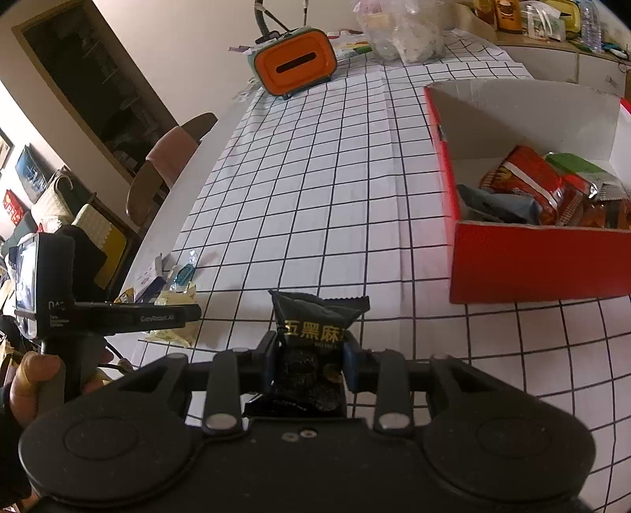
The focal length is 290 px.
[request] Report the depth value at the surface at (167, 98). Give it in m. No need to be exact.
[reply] It's 1.06 m away.
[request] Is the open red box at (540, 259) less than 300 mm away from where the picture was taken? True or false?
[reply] true
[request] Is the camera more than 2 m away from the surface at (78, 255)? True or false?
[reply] false
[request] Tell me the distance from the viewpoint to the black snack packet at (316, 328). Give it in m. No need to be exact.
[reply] 0.13 m, roughly.
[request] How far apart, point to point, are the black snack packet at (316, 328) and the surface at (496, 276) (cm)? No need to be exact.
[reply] They're about 14 cm apart.
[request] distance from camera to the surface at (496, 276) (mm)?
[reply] That's 183 mm.
